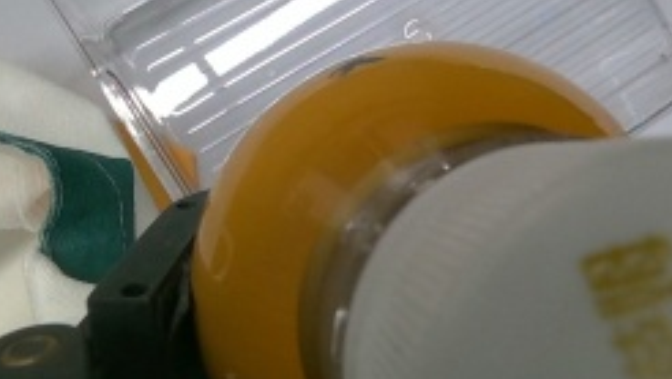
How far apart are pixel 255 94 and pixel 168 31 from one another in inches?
1.83

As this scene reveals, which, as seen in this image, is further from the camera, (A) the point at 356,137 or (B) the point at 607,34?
(B) the point at 607,34

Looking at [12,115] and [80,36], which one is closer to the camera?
[12,115]

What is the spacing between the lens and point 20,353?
77 millimetres

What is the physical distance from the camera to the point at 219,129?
0.878 ft

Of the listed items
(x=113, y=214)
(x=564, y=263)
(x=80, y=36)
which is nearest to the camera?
(x=564, y=263)

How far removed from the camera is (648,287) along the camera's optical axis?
46 millimetres

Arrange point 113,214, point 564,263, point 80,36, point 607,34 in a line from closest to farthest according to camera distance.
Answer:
point 564,263 < point 113,214 < point 80,36 < point 607,34

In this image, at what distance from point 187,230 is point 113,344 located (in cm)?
2.6

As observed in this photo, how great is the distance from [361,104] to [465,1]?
0.224m

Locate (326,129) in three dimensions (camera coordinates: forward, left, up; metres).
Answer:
(0.082, 0.001, 0.008)

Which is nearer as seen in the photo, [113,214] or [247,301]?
[247,301]

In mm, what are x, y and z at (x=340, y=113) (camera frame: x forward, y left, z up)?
(83, -1, 11)

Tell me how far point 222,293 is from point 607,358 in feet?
0.177

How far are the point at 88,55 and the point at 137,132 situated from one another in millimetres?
39

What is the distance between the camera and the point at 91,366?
0.078 m

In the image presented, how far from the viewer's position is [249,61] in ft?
0.884

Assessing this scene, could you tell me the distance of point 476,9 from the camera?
28.4 centimetres

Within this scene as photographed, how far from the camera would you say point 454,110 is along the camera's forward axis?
8.3 centimetres

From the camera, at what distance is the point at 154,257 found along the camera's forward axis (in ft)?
0.307

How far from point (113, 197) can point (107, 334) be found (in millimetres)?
101

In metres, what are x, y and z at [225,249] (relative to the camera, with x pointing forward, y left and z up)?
(0.085, 0.016, -0.009)

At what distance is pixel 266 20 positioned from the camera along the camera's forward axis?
270 millimetres
